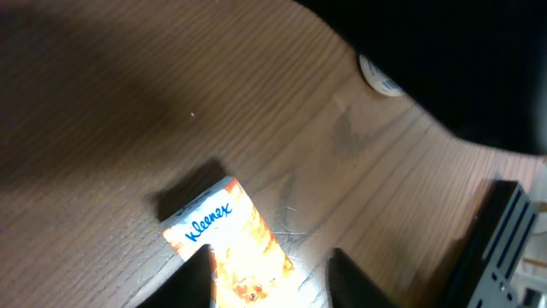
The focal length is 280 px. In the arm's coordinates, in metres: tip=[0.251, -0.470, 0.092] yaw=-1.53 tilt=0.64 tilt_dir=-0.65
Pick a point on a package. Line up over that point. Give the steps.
Package: at (219, 222)
Going straight down, the gripper lands at: (219, 214)
Error right in the picture ≈ 0.000 m
Error up in the picture ≈ -0.004 m
Picture right, in the arm's axes = (cos(yaw), sin(yaw)) = (cos(-1.53), sin(-1.53)) = (0.041, -0.999)
Picture up, in the arm's axes = (-sin(yaw), cos(yaw)) = (0.999, 0.041)
Move = error right × picture right + error up × picture up = 0.000 × (0.041, -0.999) + (-0.004) × (0.999, 0.041) = (-0.004, 0.000) m
New position = tip + move = (0.251, -0.470) + (-0.004, 0.000) = (0.247, -0.470) m
Distance to move = √((-0.004)² + 0.000²) = 0.004 m
Already lined up (within 0.02 m)? 0.004 < 0.02, so yes
